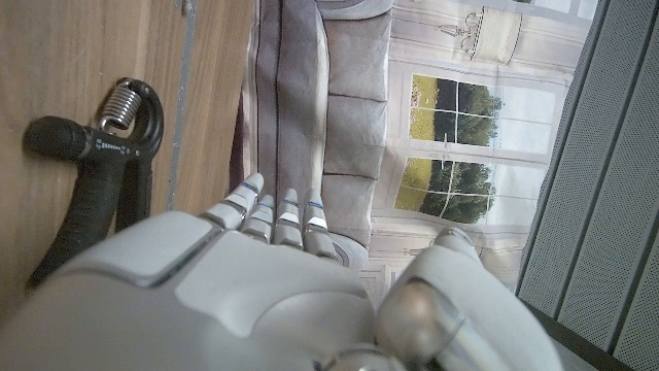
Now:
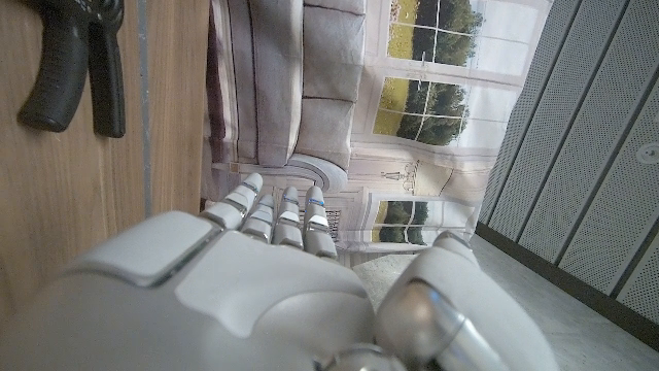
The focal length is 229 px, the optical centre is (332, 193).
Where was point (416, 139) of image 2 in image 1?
[441, 216]
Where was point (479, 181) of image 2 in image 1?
[512, 260]
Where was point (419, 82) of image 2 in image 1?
[442, 162]
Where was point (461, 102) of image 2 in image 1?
[487, 180]
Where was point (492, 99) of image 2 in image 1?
[519, 176]
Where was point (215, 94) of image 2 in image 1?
[238, 172]
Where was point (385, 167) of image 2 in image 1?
[408, 243]
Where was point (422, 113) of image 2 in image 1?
[447, 192]
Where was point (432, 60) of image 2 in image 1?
[455, 141]
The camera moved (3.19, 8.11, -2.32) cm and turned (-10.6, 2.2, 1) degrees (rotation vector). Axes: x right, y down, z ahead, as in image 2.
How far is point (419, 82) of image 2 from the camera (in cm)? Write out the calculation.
Match in image 1: (442, 162)
Lens distortion: small, but non-square pixels can throw off triangulation
Depth ≈ 60.4 cm
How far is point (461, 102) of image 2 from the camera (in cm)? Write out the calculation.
Match in image 1: (487, 180)
Lens distortion: small, but non-square pixels can throw off triangulation
Depth ≈ 64.5 cm
